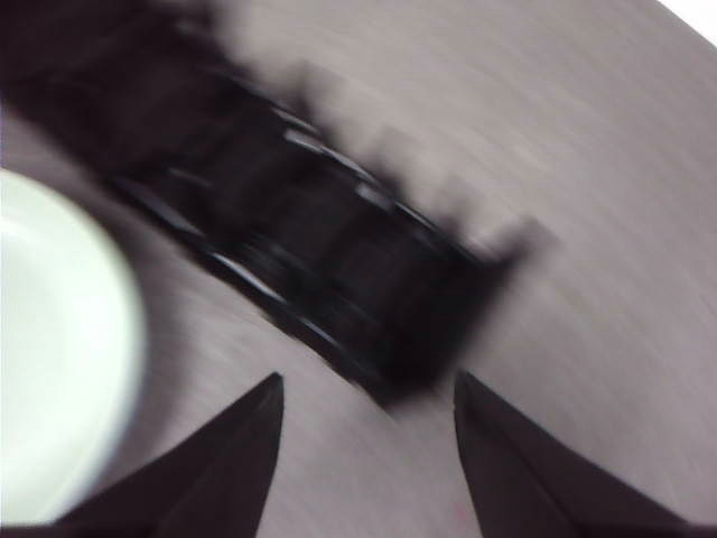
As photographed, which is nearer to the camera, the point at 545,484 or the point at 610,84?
the point at 545,484

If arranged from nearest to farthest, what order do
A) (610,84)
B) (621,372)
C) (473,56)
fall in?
(621,372) < (473,56) < (610,84)

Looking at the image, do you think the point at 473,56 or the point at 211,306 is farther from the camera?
the point at 473,56

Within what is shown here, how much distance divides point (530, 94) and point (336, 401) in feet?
0.986

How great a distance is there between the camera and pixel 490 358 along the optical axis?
1.081 feet

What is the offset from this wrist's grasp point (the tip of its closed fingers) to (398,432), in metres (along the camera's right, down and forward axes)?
(0.017, 0.067, 0.173)

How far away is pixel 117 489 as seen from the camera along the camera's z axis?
74mm

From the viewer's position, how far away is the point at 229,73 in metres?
0.317

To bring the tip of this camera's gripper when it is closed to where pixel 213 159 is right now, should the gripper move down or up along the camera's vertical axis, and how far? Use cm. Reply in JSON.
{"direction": "up", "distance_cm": 9.1}

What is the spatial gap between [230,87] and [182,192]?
0.259 ft

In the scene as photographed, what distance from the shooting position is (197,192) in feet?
0.912

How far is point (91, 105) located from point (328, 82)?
6.30 inches

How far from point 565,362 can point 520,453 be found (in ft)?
0.936

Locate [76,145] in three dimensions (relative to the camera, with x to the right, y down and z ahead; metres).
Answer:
(-0.161, -0.068, 0.282)

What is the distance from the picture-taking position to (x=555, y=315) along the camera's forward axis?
0.355 m

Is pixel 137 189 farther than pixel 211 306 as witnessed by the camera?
No

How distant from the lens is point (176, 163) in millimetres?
279

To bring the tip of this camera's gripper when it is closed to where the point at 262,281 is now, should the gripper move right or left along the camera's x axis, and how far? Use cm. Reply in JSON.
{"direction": "left", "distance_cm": 5.9}

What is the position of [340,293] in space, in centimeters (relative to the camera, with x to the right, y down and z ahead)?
(-1.6, 1.5, 29.3)

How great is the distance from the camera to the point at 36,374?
249 millimetres

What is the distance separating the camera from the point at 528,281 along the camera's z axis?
1.175 ft

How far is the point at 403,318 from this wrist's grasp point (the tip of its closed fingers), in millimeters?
172

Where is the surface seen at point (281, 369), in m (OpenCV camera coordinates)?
(-0.049, 0.059, 0.291)

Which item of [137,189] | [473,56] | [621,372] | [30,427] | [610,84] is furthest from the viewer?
[610,84]

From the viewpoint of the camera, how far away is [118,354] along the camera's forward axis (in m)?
0.255

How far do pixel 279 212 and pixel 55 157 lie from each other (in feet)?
0.434

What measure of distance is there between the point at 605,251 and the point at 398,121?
0.186 meters
